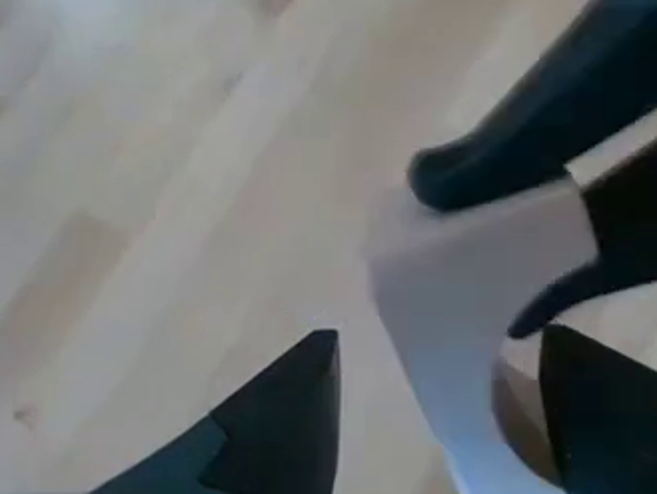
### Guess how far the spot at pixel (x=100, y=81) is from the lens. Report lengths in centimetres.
47.4

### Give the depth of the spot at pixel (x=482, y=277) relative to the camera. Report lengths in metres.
0.078

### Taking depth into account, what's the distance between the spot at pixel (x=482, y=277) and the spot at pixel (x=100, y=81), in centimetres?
45.2

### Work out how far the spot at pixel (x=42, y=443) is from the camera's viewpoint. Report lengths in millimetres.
391

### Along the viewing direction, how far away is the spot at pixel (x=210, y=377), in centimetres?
39.3

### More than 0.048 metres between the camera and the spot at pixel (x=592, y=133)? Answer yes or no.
yes

